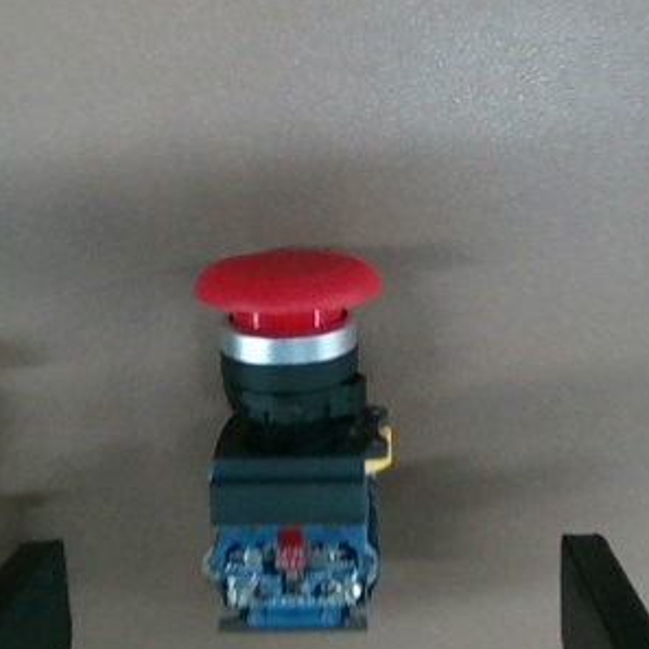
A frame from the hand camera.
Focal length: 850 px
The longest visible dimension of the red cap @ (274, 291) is 38 mm.
